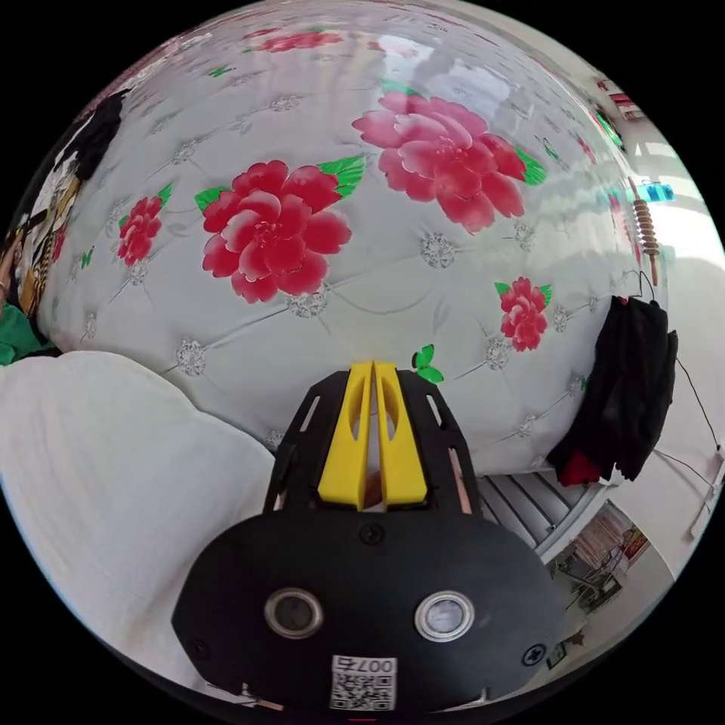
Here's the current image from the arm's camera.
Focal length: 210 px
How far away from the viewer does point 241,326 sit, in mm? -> Around 176 millimetres.
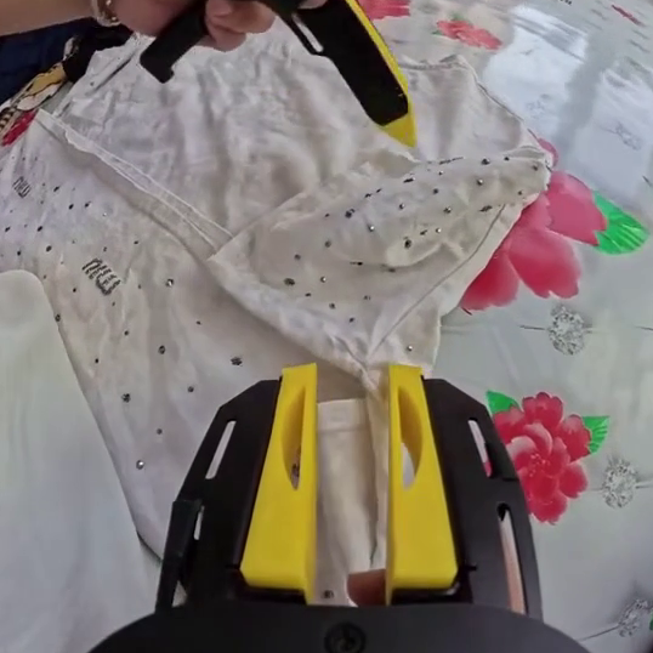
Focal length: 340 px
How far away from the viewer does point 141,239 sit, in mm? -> Around 282 millimetres.
